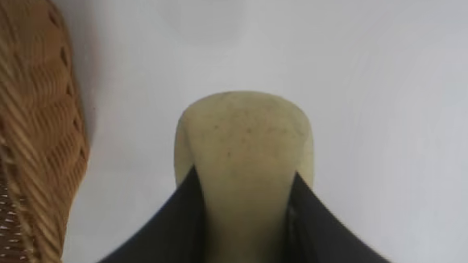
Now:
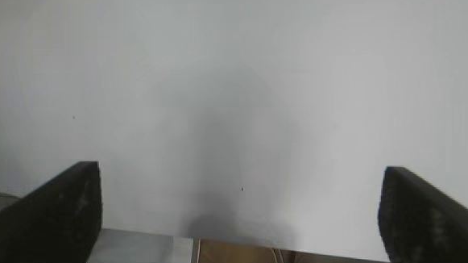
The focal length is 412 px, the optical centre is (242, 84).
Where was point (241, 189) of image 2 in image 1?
out of view
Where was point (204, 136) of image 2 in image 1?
out of view
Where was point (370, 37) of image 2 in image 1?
out of view
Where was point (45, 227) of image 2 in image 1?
on the gripper
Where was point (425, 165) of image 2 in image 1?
out of view
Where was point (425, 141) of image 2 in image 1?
out of view
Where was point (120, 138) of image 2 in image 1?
out of view
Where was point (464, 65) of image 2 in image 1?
out of view
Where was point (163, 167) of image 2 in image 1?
out of view
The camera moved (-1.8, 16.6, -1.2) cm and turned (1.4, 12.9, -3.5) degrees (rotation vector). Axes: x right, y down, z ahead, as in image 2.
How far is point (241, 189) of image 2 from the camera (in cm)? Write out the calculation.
Match in image 1: out of view, so can't triangulate
Depth ≈ 31.4 cm
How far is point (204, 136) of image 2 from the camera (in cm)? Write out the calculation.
Match in image 1: out of view, so can't triangulate
Depth ≈ 30.3 cm
